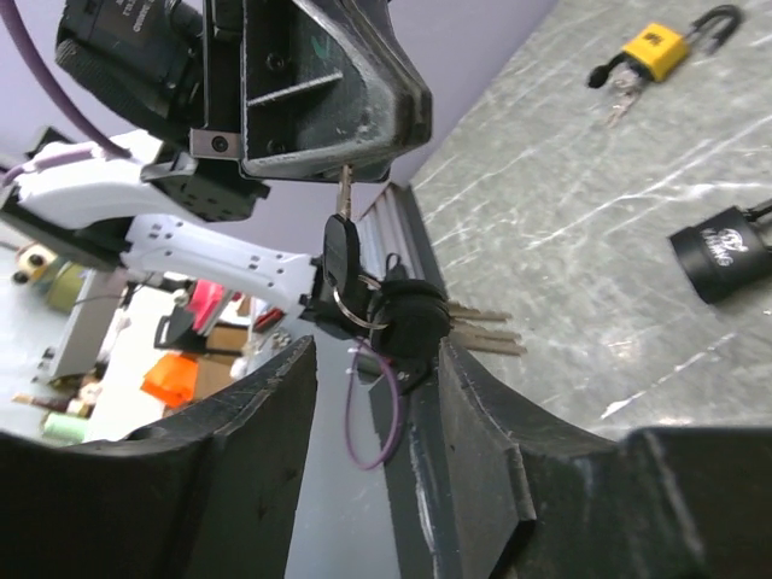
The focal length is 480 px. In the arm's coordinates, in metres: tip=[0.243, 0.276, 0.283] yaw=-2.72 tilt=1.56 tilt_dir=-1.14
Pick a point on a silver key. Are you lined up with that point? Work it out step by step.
Silver key: at (344, 193)
Where the gripper would land, going straight down: (742, 495)
Gap right in the image ~ 0.012 m, ignoring height (the point only appears left of the landing spot because of the viewpoint)
Gap up in the image ~ 0.044 m
Image right, in the arm's axes = (cos(yaw), sin(yaw)) = (cos(-2.72), sin(-2.72)) = (-0.912, -0.409)
Image up, in the arm's axes = (-sin(yaw), cos(yaw)) = (0.409, -0.912)
Move = gap right * image right + gap up * image up = 0.012 * (-0.912, -0.409) + 0.044 * (0.409, -0.912) = (0.007, -0.045) m
Goal = tip + move = (0.243, 0.276) + (0.007, -0.045) = (0.250, 0.231) m
Length of the move = sqrt(0.007**2 + (-0.045)**2) = 0.046 m
Lined up (within 0.02 m)? 0.046 >= 0.02, so no
